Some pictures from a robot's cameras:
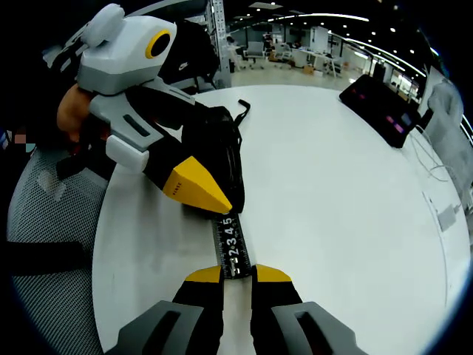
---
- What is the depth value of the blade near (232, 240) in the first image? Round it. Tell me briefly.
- Close to 12 centimetres.
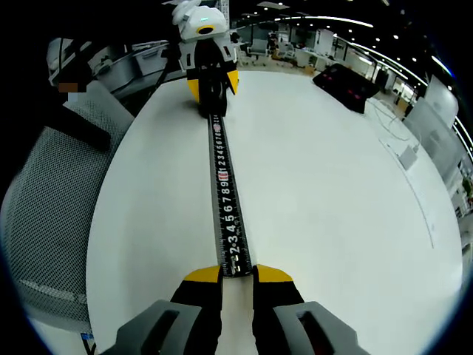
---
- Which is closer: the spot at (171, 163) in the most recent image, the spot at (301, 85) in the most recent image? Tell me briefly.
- The spot at (171, 163) in the most recent image, I think.
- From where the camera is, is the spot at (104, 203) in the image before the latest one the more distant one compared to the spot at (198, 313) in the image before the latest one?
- Yes.
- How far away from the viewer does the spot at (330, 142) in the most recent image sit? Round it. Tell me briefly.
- Depth: 22 centimetres.
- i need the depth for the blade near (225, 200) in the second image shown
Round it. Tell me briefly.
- Maybe 16 centimetres.
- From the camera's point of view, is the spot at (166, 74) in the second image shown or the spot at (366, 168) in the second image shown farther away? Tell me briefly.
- The spot at (166, 74) in the second image shown sits farther back.
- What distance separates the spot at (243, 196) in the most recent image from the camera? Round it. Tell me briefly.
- Looks like 16 centimetres.
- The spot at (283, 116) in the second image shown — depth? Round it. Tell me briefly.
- I'd say 26 centimetres.
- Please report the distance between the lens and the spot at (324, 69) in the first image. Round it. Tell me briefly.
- About 262 centimetres from the camera.
